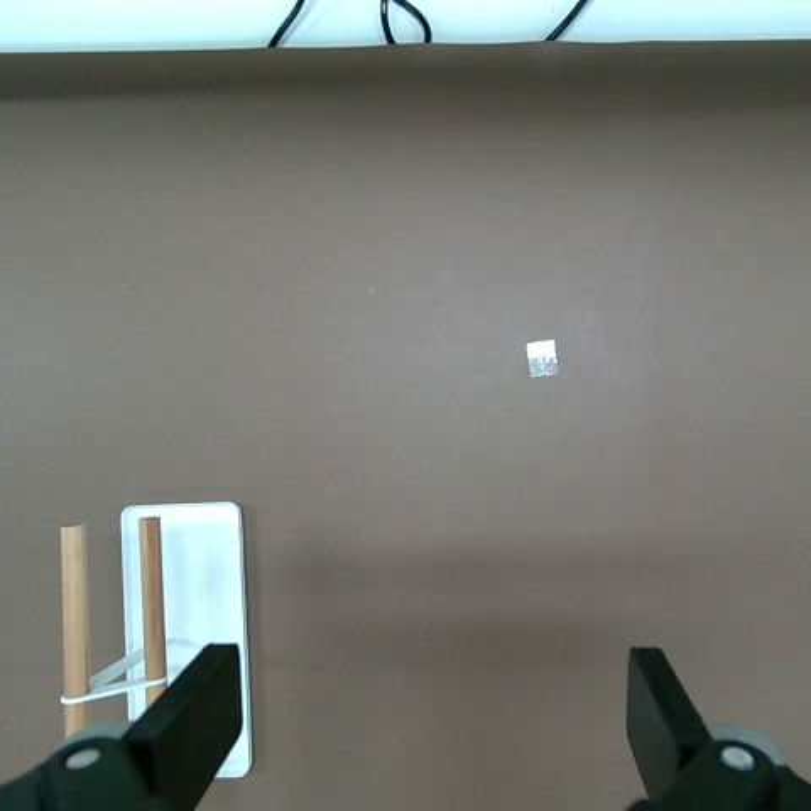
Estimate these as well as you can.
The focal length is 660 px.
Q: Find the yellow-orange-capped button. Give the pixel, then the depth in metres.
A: no yellow-orange-capped button in view
